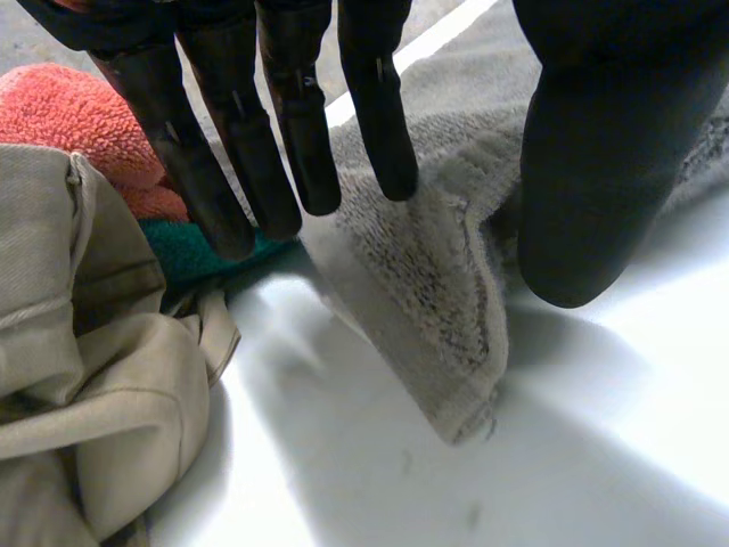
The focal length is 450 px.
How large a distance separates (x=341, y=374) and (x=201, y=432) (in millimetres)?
57

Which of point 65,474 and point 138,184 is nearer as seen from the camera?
point 65,474

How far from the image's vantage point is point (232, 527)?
0.15m

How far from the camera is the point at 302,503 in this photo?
0.14m

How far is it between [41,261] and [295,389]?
99mm

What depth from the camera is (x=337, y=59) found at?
26.16 inches

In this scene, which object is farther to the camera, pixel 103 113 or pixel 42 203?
pixel 103 113

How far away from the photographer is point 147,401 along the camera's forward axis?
137 millimetres

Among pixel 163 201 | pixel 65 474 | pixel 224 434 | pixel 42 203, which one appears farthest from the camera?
pixel 163 201

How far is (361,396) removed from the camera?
16.4 centimetres

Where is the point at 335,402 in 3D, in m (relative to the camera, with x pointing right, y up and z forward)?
(-0.011, -0.046, 0.165)

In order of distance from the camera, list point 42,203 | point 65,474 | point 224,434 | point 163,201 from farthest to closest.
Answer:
1. point 163,201
2. point 224,434
3. point 65,474
4. point 42,203

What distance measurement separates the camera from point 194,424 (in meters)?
0.16

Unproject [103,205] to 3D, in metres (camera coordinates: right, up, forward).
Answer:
(-0.102, 0.028, 0.172)

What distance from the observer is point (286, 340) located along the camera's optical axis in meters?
0.21

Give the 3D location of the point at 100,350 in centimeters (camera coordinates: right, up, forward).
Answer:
(-8.5, -2.3, 14.2)

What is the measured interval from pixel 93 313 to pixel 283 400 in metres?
0.11

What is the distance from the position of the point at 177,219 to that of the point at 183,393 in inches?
4.19

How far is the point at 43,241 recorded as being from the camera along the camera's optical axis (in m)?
0.11

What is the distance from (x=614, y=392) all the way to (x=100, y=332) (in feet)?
0.53

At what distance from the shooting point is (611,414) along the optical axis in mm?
126

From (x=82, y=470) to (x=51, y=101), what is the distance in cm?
12.4

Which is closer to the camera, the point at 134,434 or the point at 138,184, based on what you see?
the point at 134,434
